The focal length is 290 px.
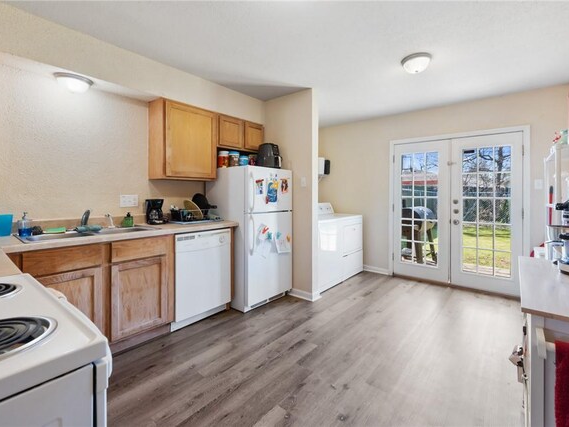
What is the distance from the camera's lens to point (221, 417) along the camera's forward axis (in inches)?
60.0

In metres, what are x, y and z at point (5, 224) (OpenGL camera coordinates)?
(-1.91, -0.07, -1.93)

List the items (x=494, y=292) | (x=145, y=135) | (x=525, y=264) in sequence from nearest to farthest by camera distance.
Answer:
(x=525, y=264), (x=145, y=135), (x=494, y=292)

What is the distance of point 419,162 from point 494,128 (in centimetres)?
88

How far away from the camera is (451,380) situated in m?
1.83

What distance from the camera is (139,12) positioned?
1.89 metres

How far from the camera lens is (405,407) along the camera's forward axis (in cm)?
161

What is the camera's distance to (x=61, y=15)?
1.93 meters

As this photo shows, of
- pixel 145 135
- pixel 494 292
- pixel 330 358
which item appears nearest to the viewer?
pixel 330 358

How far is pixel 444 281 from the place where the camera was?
376 centimetres

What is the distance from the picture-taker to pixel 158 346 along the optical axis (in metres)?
2.23

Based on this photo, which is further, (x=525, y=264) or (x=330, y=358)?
(x=330, y=358)

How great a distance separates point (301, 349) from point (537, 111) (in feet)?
11.7

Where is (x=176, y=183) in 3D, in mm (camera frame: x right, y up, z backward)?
(-1158, 322, -3050)

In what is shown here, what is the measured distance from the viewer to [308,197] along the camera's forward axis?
323 centimetres

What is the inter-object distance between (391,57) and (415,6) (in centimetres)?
67

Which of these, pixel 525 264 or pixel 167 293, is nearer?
pixel 525 264

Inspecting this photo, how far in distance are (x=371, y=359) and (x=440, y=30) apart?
2.42 m

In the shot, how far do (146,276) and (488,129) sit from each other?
400 cm

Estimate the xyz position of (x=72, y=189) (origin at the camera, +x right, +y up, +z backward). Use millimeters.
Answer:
(-1744, 198, -2333)

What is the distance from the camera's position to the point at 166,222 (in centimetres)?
284

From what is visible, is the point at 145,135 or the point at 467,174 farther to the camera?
the point at 467,174

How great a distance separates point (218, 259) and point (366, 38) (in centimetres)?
224
